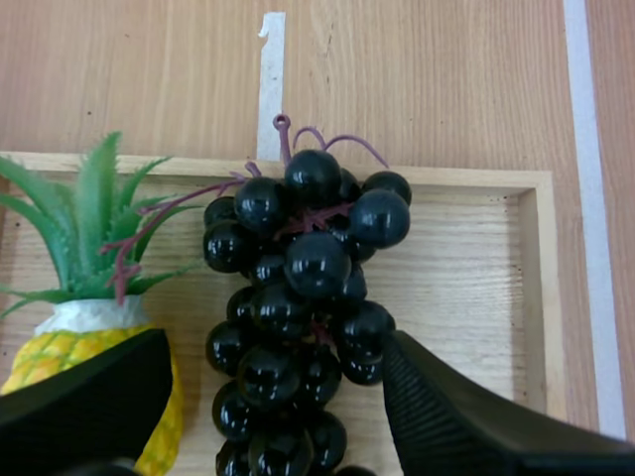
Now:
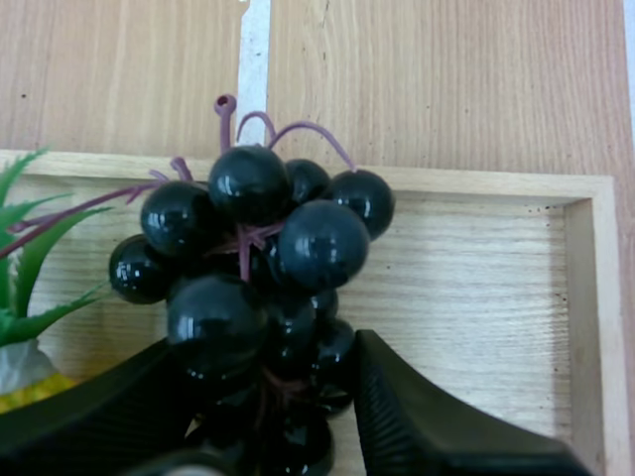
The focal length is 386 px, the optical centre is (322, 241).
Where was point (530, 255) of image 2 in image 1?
[492, 234]
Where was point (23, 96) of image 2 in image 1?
[89, 113]
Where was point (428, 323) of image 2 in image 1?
[410, 288]
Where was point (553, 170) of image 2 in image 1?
[510, 167]
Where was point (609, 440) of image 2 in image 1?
[549, 373]
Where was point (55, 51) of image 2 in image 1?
[114, 77]
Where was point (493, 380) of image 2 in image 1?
[463, 333]
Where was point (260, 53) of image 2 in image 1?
[276, 77]
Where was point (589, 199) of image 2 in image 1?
[534, 189]
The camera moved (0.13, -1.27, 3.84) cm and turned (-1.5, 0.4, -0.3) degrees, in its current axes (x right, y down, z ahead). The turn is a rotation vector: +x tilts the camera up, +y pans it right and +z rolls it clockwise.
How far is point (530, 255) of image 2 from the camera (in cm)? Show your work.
In image 1: (492, 234)
Lens distortion: small
Corrected for the turn = (492, 234) rotated by (1.5, -0.4, 0.3) degrees = (489, 225)
Disparity in x = 489 − 530 = -41 px
Pixels from centre = 489 − 322 = 167 px
Depth = (focal length × move right − pixels from centre × move ahead) ÷ disparity = (386 × 0.13 − 167 × 3.84) ÷ (-41) = (50.18 − 641.28) ÷ (-41) = -591.1 ÷ (-41) = 14.4 cm
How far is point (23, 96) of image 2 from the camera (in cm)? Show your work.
In image 1: (89, 113)
Lens distortion: small
Corrected for the turn = (89, 113) rotated by (1.5, -0.4, 0.3) degrees = (84, 100)
Disparity in x = 84 − 23 = 61 px
Pixels from centre = 84 − 322 = -238 px
Depth = (focal length × move right − pixels from centre × move ahead) ÷ disparity = (386 × 0.13 − (-238) × 3.84) ÷ 61 = (50.18 − (-913.92)) ÷ 61 = 964.1 ÷ 61 = 15.8 cm
